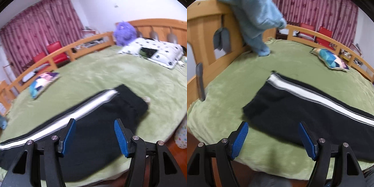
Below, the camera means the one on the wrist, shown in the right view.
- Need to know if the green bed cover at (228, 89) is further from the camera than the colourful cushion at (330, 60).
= Nope
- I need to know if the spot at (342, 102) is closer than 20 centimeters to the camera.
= Nope
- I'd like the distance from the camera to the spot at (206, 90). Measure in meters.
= 0.250
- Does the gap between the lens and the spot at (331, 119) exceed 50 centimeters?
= Nope
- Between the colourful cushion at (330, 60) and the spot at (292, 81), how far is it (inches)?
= 20.7
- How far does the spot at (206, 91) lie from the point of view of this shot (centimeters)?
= 24.5
